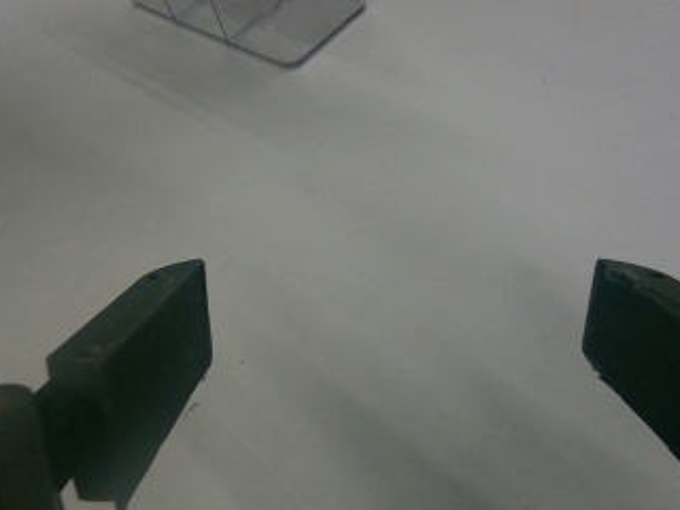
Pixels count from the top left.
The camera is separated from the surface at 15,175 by 203 mm.
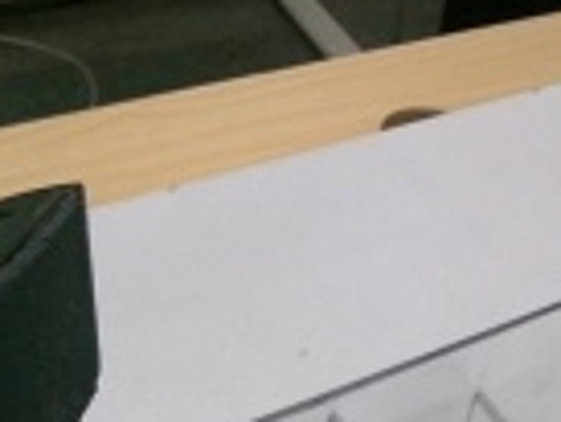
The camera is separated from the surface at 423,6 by 1866 mm.
